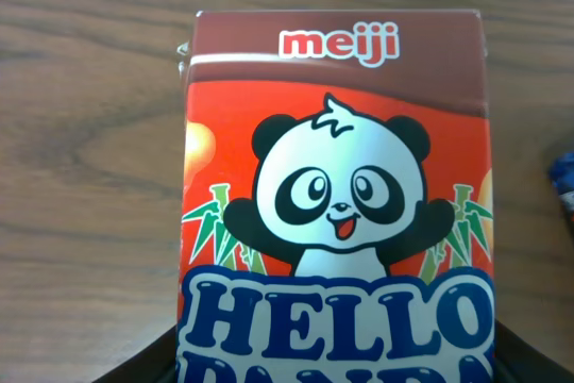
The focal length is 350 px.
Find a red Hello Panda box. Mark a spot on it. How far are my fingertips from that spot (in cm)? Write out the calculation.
Where the fingertips would meet: pixel (332, 316), depth ≈ 9.5 cm
Red Hello Panda box: pixel (338, 292), depth ≈ 5.9 cm
Forward = object depth - fingertip depth = 5.9 - 9.5 = -3.6 cm
Right of the fingertips ≈ 0.1 cm
Down from the fingertips ≈ -1.7 cm
Total distance = √(forward² + right² + down²) = √((-3.6)² + 0.1² + (-1.7)²) = 4.0 cm
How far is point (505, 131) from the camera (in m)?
0.16
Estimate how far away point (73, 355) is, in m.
0.14
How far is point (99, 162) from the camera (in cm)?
14.6
